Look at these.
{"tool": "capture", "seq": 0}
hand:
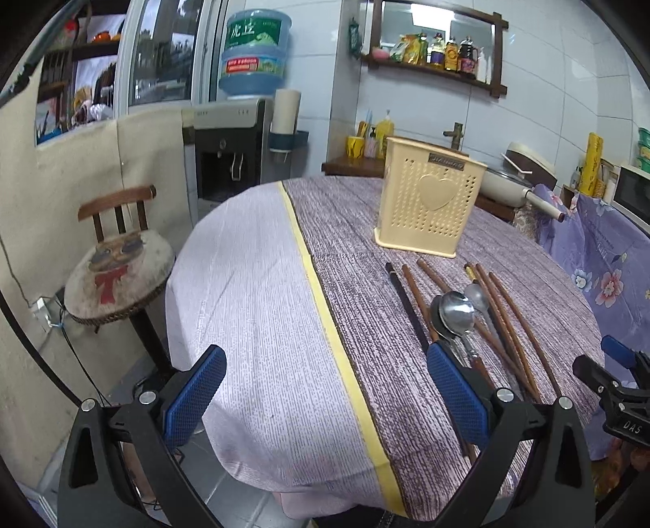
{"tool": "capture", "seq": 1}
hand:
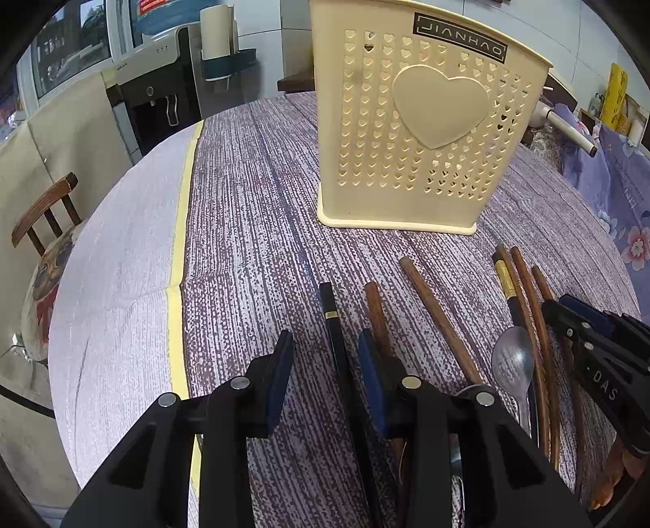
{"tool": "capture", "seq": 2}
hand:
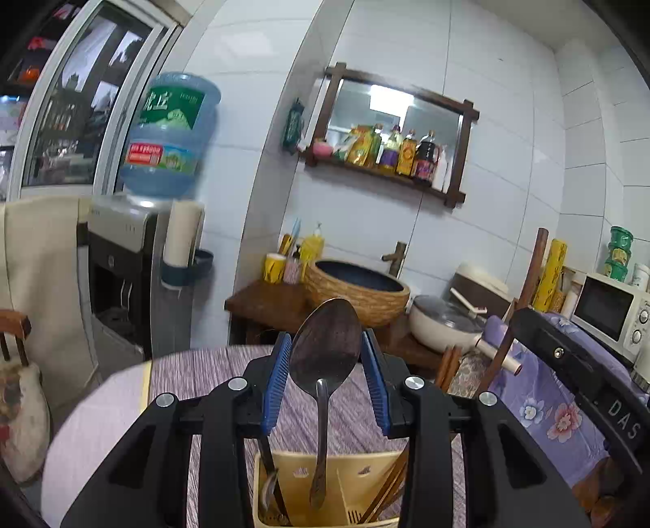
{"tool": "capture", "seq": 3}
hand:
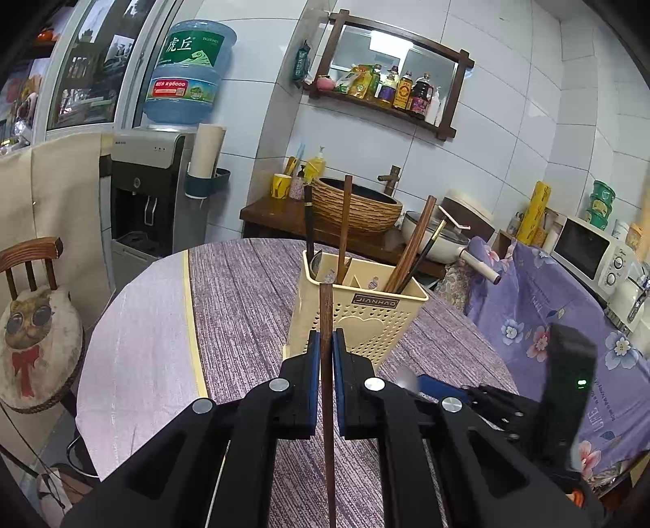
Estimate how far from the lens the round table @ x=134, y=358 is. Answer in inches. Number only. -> 9.3
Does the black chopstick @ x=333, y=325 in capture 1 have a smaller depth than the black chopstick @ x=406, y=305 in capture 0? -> Yes
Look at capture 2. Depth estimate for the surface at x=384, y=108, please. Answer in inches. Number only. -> 38.0
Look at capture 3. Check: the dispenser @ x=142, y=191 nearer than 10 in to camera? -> No
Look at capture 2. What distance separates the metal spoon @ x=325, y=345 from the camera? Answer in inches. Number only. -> 4.4
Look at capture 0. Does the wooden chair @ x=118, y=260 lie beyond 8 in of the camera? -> Yes
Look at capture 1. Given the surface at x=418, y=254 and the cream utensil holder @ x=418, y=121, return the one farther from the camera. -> surface at x=418, y=254
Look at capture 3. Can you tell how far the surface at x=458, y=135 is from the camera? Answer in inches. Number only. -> 39.9
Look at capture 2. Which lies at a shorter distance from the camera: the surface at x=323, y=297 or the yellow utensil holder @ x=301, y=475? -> yellow utensil holder @ x=301, y=475
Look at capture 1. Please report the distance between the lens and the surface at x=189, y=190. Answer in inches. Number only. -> 8.3
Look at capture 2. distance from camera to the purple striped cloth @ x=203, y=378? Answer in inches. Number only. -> 15.2
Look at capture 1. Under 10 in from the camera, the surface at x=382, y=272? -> Yes
